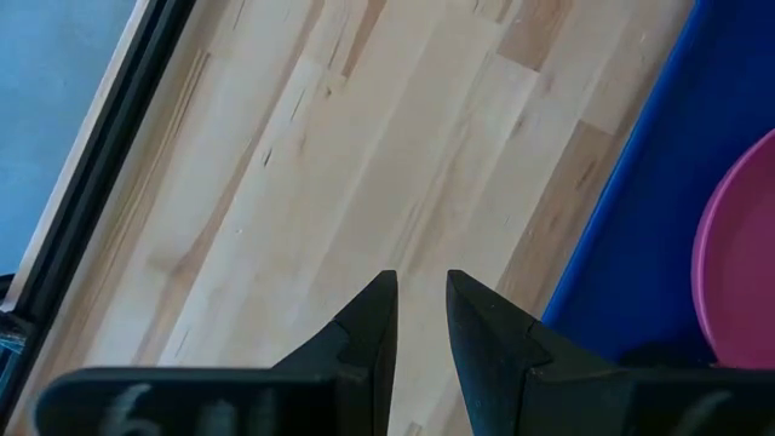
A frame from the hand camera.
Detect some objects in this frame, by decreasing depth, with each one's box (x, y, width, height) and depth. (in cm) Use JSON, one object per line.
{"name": "blue plastic bin", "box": [544, 0, 231, 365], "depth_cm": 30.8}
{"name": "pink plate", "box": [691, 130, 84, 239], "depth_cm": 29.3}

